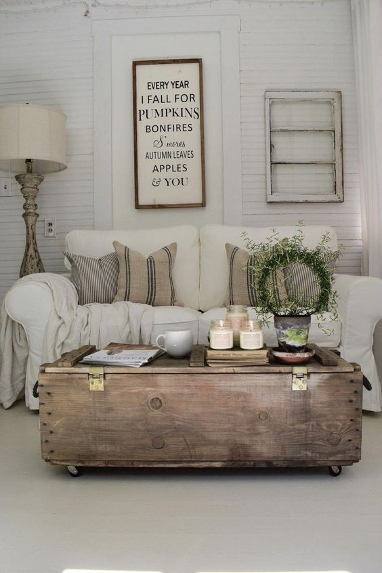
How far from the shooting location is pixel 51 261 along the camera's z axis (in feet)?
12.9

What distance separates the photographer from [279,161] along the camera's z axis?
3.80 meters

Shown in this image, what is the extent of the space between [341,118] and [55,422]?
3063mm

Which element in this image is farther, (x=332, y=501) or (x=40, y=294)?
(x=40, y=294)

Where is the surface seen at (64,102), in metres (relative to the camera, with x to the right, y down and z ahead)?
(-0.96, -1.40, 3.91)

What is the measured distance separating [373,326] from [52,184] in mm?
2580

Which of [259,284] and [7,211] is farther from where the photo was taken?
[7,211]

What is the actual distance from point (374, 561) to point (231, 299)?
187cm

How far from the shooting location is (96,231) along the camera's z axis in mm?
3436

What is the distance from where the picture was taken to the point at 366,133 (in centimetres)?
355

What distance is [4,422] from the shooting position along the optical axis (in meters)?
2.58

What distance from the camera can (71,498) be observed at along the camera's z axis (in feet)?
5.53

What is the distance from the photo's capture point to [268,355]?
202 centimetres

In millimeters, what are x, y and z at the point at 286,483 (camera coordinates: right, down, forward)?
(334, 691, 1799)

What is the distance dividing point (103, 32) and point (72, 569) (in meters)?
3.69

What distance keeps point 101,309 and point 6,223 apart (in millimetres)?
1673

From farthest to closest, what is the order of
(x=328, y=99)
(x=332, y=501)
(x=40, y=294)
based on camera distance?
(x=328, y=99)
(x=40, y=294)
(x=332, y=501)

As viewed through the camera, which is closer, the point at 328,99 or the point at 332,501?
the point at 332,501

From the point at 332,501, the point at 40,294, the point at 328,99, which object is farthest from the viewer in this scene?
the point at 328,99

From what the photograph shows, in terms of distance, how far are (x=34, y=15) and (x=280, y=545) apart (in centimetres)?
401

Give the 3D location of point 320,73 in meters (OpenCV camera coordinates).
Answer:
(0.97, -1.59, 3.82)

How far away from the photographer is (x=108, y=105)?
387cm

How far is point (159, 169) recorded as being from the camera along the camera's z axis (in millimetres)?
3822
